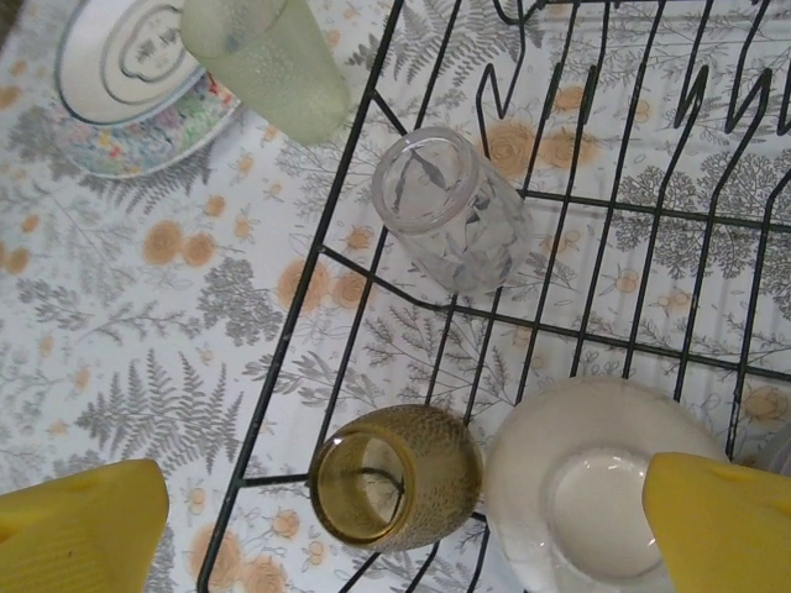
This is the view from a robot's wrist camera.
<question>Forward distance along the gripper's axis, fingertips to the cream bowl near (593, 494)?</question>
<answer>0.065 m.</answer>
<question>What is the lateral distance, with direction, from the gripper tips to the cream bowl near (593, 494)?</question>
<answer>0.074 m right.</answer>
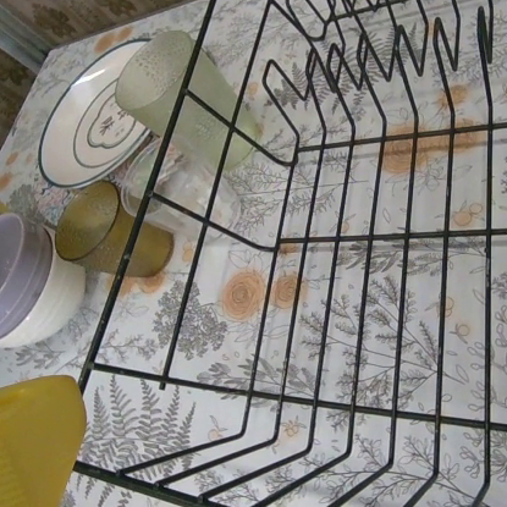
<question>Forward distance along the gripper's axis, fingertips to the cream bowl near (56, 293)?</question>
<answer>0.276 m.</answer>
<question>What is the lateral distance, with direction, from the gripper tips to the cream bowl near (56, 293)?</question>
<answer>0.223 m left.</answer>
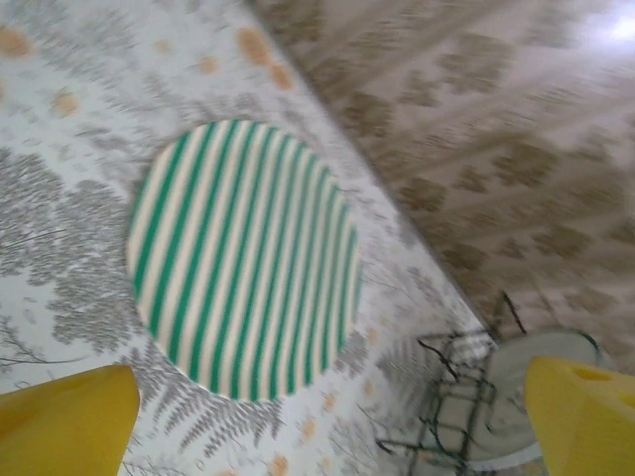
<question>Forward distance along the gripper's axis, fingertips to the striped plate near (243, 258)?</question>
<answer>0.231 m.</answer>
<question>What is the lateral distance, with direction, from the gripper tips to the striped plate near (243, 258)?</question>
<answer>0.071 m left.</answer>
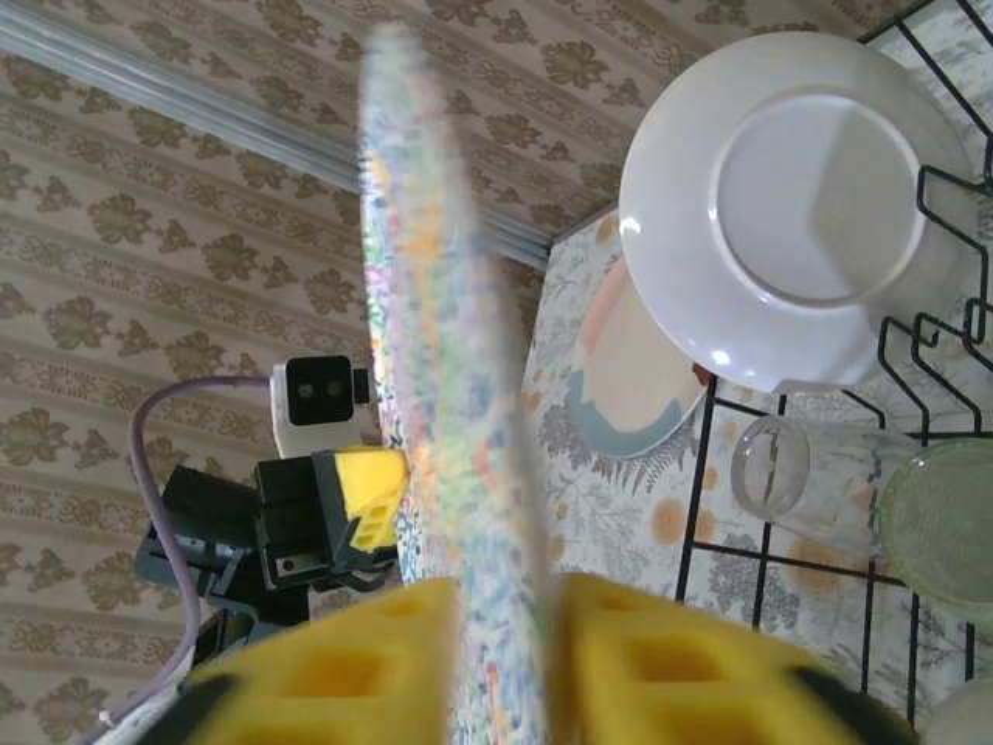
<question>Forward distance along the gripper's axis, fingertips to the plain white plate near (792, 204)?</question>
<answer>0.248 m.</answer>
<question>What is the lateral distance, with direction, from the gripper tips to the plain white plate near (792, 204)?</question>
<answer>0.151 m right.</answer>
